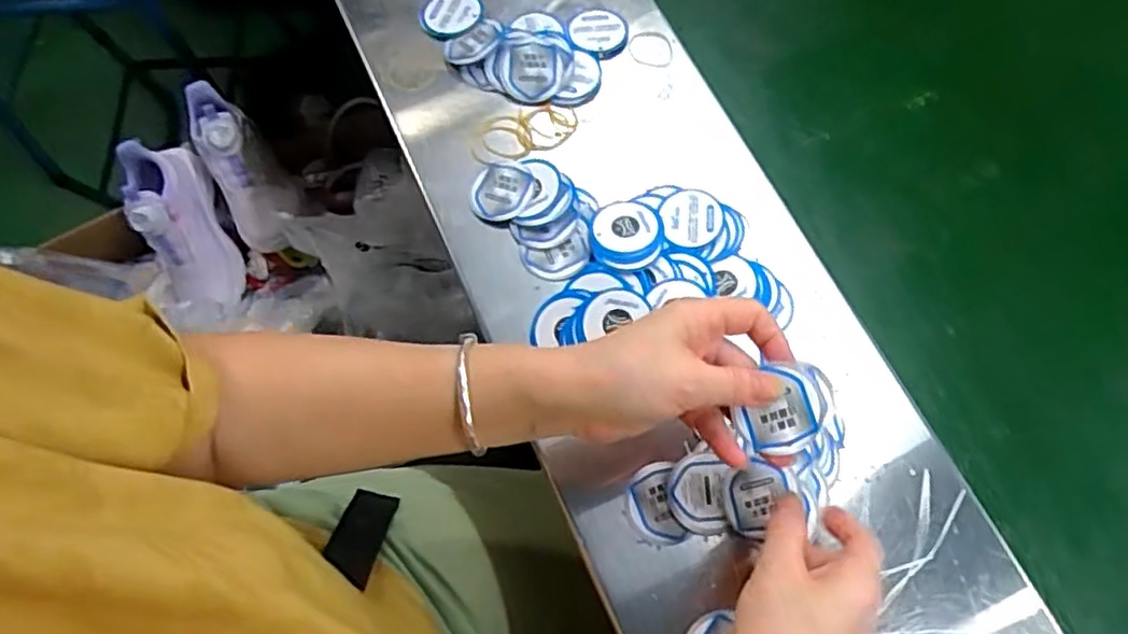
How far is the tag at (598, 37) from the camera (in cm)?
58.2
